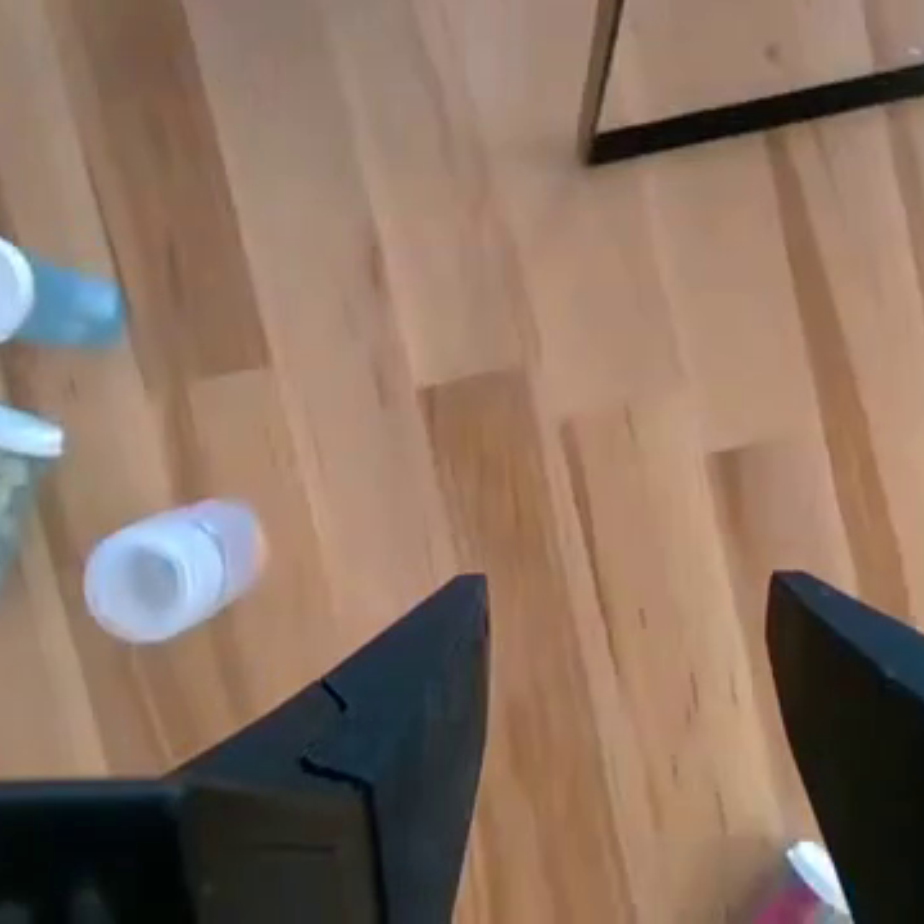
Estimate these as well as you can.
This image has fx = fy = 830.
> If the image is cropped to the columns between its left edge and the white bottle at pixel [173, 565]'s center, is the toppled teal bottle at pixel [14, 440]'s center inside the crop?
yes
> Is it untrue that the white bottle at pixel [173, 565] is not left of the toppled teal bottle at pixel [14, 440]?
no
